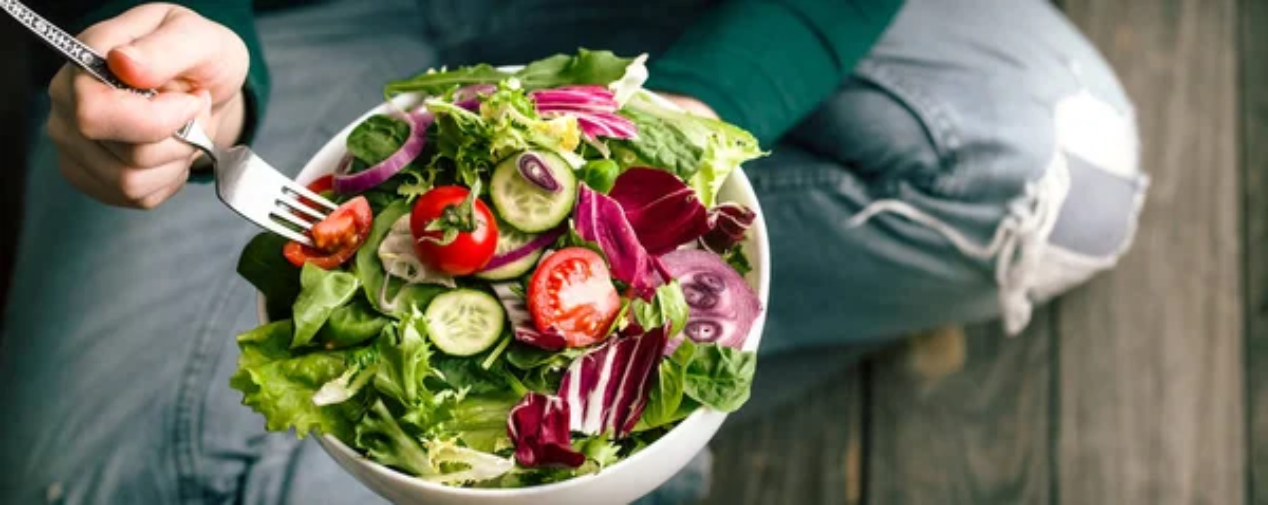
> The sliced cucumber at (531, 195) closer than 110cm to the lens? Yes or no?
yes
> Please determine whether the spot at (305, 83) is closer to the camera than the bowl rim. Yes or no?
no
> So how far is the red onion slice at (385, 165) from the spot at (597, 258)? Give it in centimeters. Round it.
roughly 10cm
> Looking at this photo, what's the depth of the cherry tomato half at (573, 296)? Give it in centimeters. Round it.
roughly 76cm
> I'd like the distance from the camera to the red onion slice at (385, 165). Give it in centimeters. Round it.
roughly 80cm
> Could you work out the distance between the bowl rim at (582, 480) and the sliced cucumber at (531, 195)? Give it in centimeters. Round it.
roughly 12cm
